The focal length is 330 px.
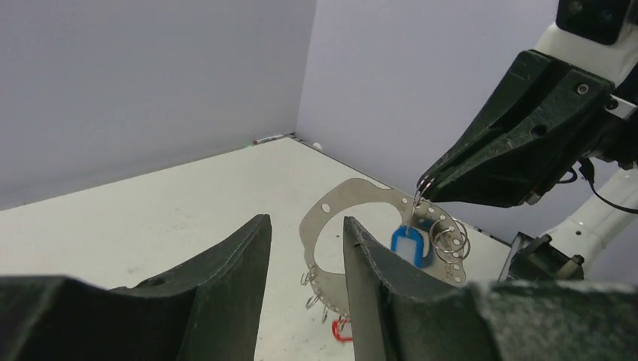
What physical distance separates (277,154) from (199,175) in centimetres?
25.1

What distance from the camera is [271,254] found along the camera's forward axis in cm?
57.9

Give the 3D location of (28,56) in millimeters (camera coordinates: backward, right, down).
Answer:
(-519, -466, -207)

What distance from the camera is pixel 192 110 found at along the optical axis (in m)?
0.800

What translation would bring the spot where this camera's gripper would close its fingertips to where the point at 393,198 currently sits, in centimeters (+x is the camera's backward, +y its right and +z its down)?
(-7.6, 5.8, -0.7)

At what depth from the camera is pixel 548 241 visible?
1.556 ft

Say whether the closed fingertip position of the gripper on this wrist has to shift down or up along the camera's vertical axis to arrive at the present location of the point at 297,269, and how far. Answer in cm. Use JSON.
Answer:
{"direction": "down", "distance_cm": 12.9}

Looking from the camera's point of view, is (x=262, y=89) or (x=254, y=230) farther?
(x=262, y=89)

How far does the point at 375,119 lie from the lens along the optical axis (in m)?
0.942

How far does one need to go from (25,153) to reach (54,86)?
0.439 feet

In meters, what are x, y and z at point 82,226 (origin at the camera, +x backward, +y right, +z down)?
(-0.553, -0.403, 0.072)

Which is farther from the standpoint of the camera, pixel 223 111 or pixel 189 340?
pixel 223 111

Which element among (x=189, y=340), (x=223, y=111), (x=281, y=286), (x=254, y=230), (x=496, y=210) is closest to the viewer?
(x=189, y=340)

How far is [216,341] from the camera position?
74 millimetres

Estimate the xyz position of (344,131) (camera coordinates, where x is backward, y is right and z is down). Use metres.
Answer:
(-1.023, 0.085, -0.167)

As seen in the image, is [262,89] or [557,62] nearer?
[557,62]

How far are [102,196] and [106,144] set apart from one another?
120 mm

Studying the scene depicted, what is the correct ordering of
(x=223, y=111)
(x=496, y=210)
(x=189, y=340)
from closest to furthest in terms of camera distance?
(x=189, y=340) < (x=496, y=210) < (x=223, y=111)

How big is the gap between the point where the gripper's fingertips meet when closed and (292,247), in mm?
470

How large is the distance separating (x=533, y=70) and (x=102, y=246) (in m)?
0.607

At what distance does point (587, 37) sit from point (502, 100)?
0.059 meters

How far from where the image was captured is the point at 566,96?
205mm

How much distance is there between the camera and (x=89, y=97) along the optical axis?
61.2 cm

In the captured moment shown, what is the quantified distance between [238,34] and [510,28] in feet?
2.023

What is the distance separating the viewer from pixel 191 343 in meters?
0.061

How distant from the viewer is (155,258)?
521mm

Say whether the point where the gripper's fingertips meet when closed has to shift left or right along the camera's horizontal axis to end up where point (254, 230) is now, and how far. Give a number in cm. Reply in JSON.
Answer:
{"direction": "left", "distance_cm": 1.8}
